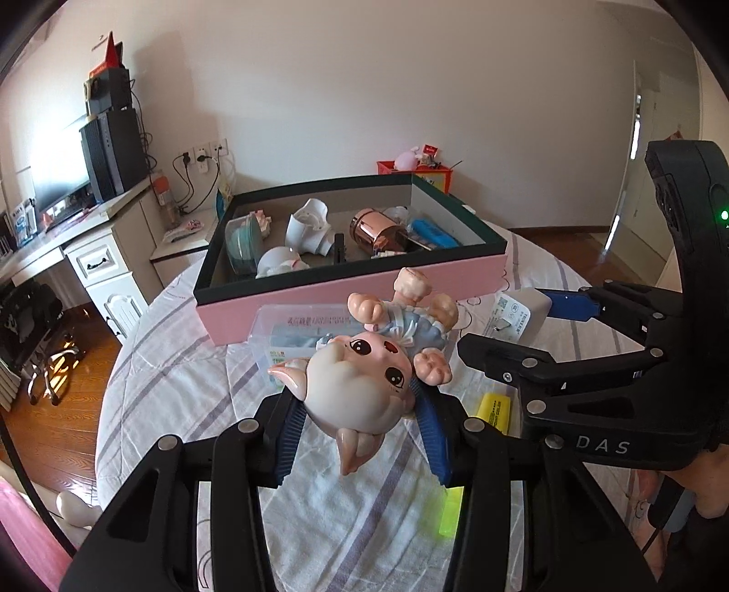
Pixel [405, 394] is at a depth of 95 mm.
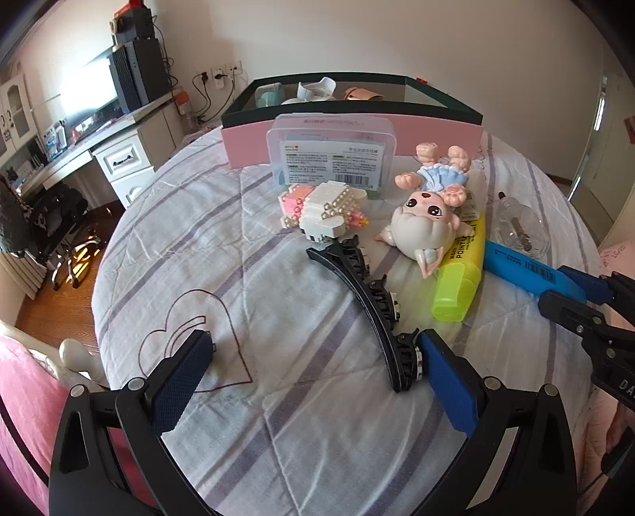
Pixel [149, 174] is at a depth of 879 mm.
